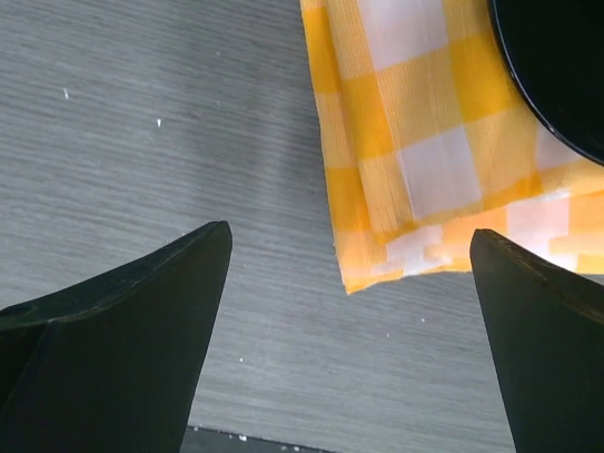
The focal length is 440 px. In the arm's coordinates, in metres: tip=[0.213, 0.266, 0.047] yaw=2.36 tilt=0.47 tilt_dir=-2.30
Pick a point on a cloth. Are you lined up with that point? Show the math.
Cloth: pixel (437, 155)
Where the gripper would land: (350, 211)
Error right in the image: about 0.031 m
Error up in the image: about 0.024 m
Image right, in the arm's axes = (cos(yaw), sin(yaw)) = (cos(2.36), sin(2.36)) = (-0.710, 0.704)
Image up, in the arm's axes = (-sin(yaw), cos(yaw)) = (-0.704, -0.710)
Move = error right * image right + error up * image up = 0.031 * (-0.710, 0.704) + 0.024 * (-0.704, -0.710) = (-0.039, 0.005) m
New position = tip + move = (0.213, 0.266) + (-0.039, 0.005) = (0.174, 0.271) m
Distance to move = sqrt((-0.039)^2 + 0.005^2) = 0.039 m
Lined up (within 0.02 m)? 0.039 >= 0.02, so no
